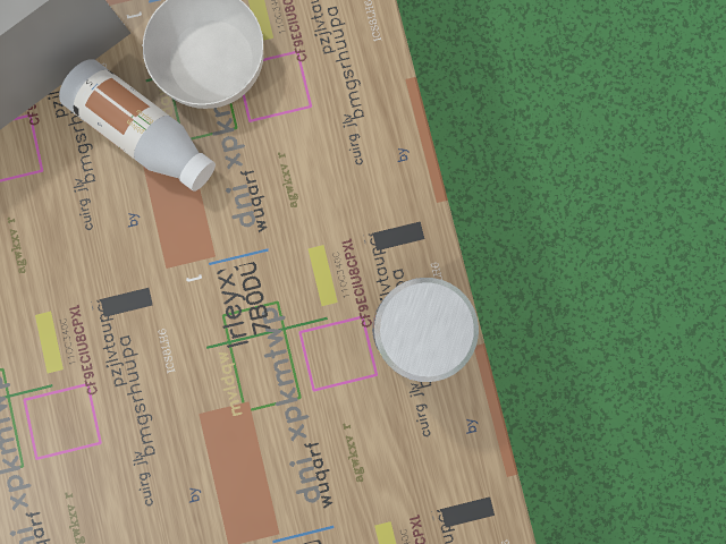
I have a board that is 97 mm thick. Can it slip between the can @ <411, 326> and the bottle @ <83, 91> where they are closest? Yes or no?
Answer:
Yes.
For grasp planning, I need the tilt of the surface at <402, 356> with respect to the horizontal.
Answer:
Around 0 degrees.
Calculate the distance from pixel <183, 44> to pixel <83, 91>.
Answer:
Around 100 mm.
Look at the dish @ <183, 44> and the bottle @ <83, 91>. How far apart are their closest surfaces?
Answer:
Around 13 mm.
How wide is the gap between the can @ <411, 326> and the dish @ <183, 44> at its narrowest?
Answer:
Around 208 mm.
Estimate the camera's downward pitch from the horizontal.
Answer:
Around 86 degrees.
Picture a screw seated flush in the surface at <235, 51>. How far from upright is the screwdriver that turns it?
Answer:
Around 0 degrees.
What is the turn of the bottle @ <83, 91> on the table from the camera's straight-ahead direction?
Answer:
Around 53 degrees.
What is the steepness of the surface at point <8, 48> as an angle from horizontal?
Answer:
Around 90 degrees.
